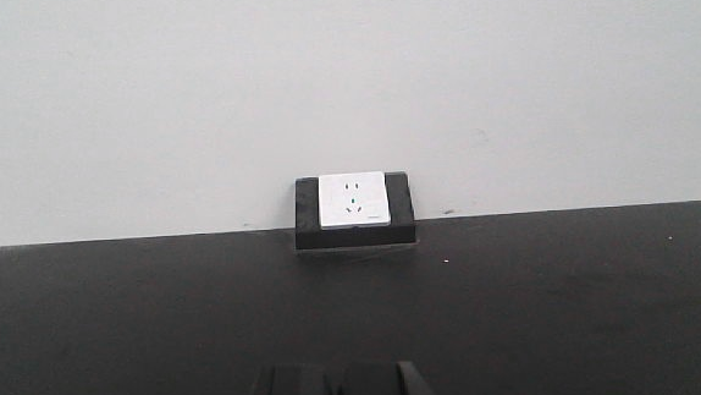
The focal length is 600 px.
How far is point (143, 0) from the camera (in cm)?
72.5
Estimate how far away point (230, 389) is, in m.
0.45
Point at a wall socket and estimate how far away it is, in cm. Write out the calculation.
Location: (352, 198)
Edges: (319, 202), (387, 197)
Span in the image = √((387 − 319)² + (202 − 197)²) = 68 px
Actual span ≈ 8.4 cm
Depth = focal length × actual span / span in the image = 600 × 8.4 / 68 = 74.1 cm
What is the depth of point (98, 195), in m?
0.81
